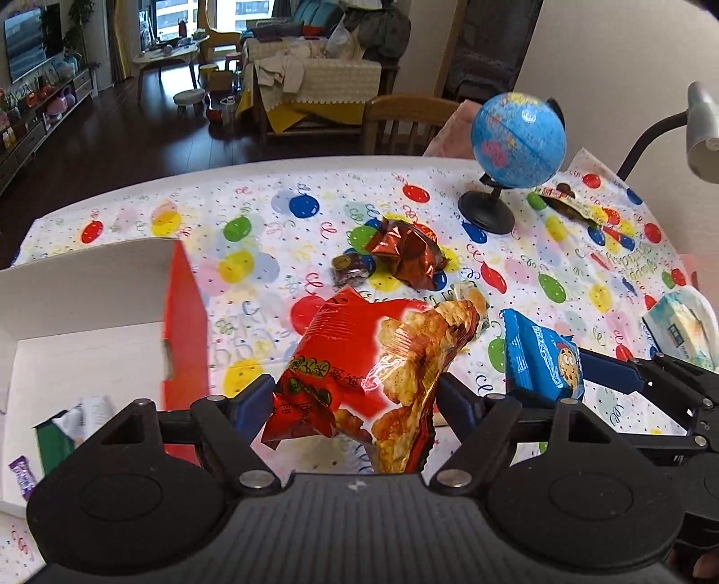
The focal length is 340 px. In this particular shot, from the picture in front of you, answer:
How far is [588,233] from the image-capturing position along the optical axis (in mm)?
517

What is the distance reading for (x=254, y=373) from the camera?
29.3cm

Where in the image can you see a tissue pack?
(683, 328)

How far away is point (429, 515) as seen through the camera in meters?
0.049

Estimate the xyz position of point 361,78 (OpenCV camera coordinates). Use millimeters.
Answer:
(34, -1234, 1587)

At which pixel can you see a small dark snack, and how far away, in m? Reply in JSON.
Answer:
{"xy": [348, 267], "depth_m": 0.353}

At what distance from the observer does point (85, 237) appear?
0.360 metres

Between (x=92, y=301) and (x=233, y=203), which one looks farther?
(x=233, y=203)

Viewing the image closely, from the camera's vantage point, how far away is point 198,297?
28.5 cm

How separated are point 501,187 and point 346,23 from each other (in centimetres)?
198.4

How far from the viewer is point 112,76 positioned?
106.16 inches

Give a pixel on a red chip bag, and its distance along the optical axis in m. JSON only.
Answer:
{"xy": [369, 360], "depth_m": 0.126}

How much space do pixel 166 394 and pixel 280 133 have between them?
1.924 meters

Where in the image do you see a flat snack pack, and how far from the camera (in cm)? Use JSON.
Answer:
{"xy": [571, 207], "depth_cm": 52.2}

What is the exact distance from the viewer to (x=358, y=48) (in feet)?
5.063

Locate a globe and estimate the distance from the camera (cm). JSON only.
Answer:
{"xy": [517, 144], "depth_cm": 34.4}

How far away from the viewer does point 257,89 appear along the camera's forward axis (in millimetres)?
1532

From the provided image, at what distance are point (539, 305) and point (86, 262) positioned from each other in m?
0.505

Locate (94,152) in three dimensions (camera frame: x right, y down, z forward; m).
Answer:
(-2.007, -1.133, 1.807)

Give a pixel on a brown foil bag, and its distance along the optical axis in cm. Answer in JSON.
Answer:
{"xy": [409, 256], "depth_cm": 35.5}

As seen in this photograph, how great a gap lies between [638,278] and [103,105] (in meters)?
4.292

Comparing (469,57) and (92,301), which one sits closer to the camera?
(92,301)

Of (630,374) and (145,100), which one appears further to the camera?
(145,100)
